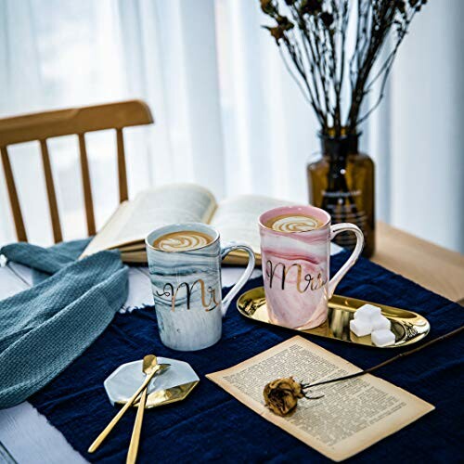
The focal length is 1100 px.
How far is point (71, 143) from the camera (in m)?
1.956
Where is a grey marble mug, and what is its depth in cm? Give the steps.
Location: (191, 287)
Opposite edges: (188, 350), (193, 223)
Apparent size = sqrt((193 - 188)^2 + (350 - 223)^2) = 127 px
Actual size: about 13.2 cm
Distance from the camera = focal length * actual size / apparent size = 1100 * 13.2 / 127 = 114.3 cm
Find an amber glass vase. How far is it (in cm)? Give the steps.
Location: (344, 187)
Opposite edges: (328, 135), (364, 255)
Apparent size = sqrt((364 - 328)^2 + (255 - 135)^2) = 125 px
Actual size: about 17.1 cm
Distance from the camera = focal length * actual size / apparent size = 1100 * 17.1 / 125 = 150.5 cm
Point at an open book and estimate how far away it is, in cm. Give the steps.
Location: (181, 212)
Opposite edges: (94, 238), (287, 202)
Apparent size = sqrt((287 - 94)^2 + (238 - 202)^2) = 196 px
Actual size: about 26.2 cm
Distance from the camera = focal length * actual size / apparent size = 1100 * 26.2 / 196 = 147.0 cm
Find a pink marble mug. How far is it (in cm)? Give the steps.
Location: (301, 266)
Opposite edges: (293, 328), (308, 206)
Apparent size = sqrt((308 - 293)^2 + (328 - 206)^2) = 123 px
Actual size: about 13.0 cm
Distance from the camera = focal length * actual size / apparent size = 1100 * 13.0 / 123 = 116.3 cm
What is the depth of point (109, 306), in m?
1.244
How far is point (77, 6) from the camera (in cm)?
182.9
